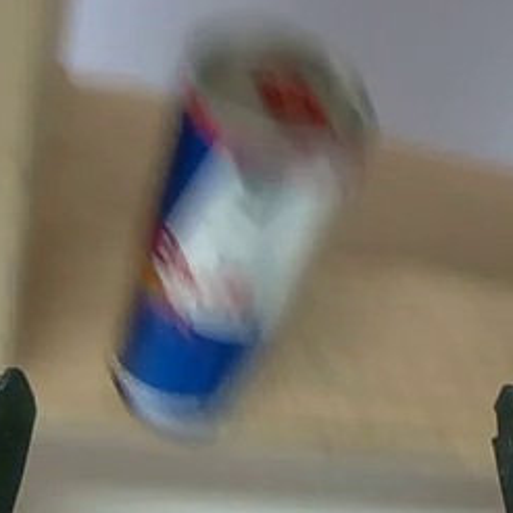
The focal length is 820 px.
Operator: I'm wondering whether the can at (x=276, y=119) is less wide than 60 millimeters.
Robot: yes
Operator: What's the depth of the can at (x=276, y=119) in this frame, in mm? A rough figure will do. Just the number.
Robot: 211
